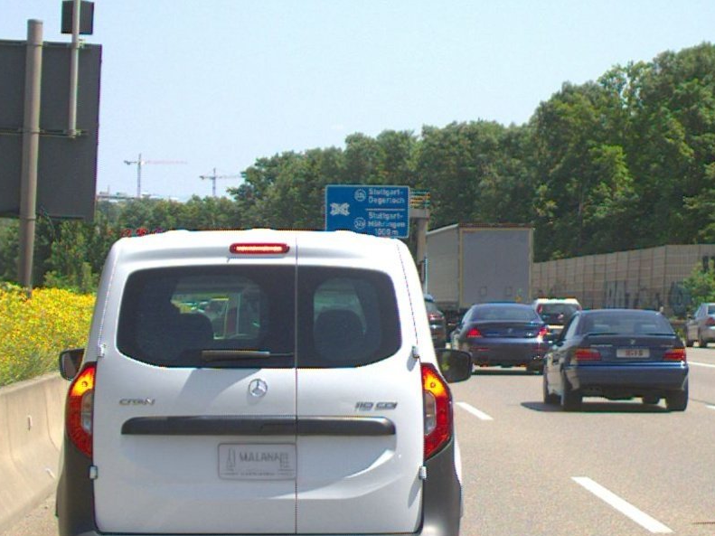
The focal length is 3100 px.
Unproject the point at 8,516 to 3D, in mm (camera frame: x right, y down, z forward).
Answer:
(-2091, 1477, 18550)

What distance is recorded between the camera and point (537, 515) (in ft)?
69.6

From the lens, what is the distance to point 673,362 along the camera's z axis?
40146 millimetres

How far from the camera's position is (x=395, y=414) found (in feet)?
42.4

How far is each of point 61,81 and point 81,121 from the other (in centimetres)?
53

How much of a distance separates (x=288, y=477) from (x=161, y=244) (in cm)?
117

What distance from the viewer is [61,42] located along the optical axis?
3463 cm

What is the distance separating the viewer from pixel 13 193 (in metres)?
34.9

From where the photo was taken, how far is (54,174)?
34.7 meters

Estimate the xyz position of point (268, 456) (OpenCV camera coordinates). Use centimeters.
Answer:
(-37, 78, 1291)

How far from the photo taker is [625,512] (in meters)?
21.4

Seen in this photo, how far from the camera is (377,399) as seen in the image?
1296 cm

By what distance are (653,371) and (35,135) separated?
960 cm

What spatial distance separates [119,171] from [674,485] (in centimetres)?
1176

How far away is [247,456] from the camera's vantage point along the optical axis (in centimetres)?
1291

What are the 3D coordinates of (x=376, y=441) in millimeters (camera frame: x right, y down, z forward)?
(81, 722, 12959)
